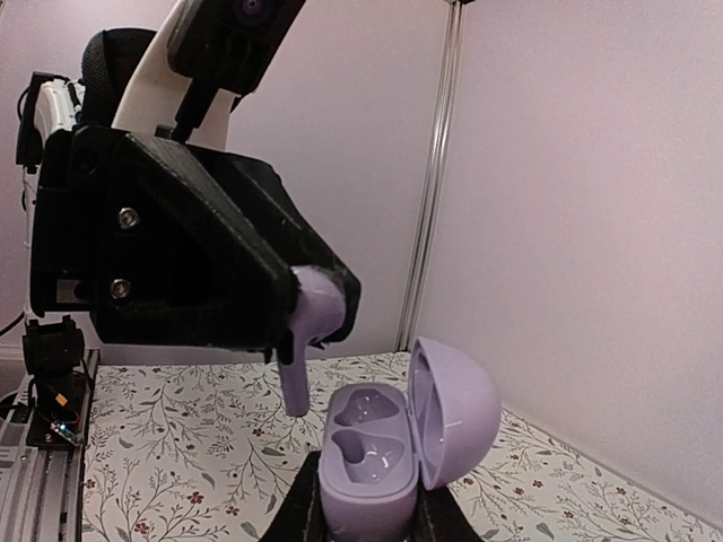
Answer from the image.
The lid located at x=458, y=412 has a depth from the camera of 6 cm.
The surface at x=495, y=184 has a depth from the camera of 78 cm.
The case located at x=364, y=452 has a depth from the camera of 8 cm.
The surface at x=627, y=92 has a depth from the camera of 51 cm.
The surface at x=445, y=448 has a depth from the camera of 6 cm.
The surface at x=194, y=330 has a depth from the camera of 9 cm.
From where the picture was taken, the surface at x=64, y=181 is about 9 cm away.
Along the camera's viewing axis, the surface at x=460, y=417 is 6 cm out.
